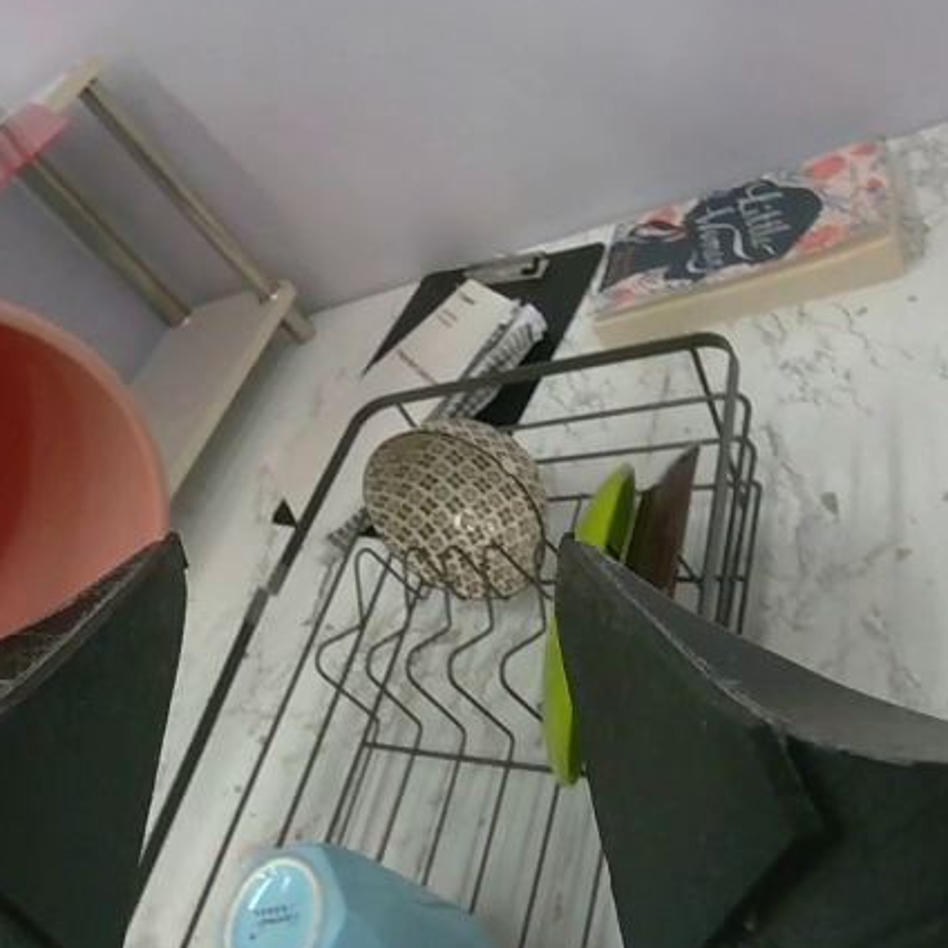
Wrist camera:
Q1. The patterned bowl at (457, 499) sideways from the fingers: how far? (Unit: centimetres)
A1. Right by 5.2 centimetres

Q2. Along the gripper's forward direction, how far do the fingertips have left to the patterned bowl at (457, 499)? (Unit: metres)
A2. About 0.248 metres

